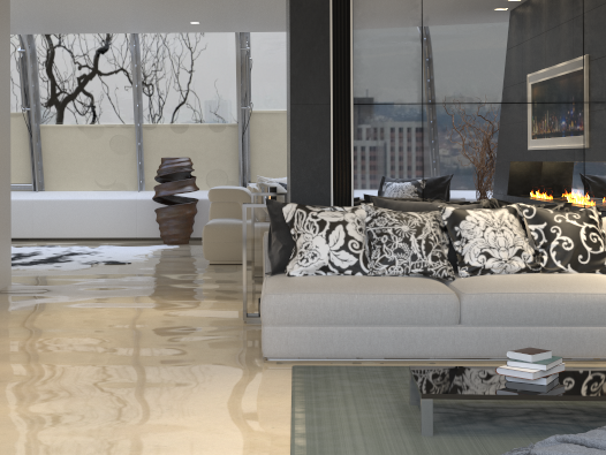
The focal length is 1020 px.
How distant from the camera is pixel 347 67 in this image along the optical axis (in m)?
7.32

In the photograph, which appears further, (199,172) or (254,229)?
(199,172)

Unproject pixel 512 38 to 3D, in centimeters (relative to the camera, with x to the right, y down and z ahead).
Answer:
(149, -135, 734)

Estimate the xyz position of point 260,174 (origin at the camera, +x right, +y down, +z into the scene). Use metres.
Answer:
(-0.64, -0.80, 15.38)

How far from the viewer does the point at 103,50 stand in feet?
48.2

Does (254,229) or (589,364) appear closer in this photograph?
(589,364)

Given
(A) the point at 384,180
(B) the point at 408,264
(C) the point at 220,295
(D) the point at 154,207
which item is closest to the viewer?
(B) the point at 408,264

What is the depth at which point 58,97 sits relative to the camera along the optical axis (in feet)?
49.0

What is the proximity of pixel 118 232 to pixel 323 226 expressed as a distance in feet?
28.9

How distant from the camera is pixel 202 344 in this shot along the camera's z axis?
6.64 m

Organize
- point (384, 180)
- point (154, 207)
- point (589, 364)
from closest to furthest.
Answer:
point (589, 364)
point (384, 180)
point (154, 207)

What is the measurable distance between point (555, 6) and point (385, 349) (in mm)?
2939

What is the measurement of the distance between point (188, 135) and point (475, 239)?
9046 mm

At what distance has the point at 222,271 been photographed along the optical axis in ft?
36.0

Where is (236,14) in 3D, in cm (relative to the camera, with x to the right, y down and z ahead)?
(-77, -250, 1182)

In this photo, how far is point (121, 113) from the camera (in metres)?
15.1

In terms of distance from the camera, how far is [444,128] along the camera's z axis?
24.2 feet

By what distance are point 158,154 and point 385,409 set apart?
10785 mm

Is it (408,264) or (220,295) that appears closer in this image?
(408,264)

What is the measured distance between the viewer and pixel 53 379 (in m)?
5.59

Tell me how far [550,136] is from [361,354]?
240cm

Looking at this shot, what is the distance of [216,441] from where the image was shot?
4.40 m

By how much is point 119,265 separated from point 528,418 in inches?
294
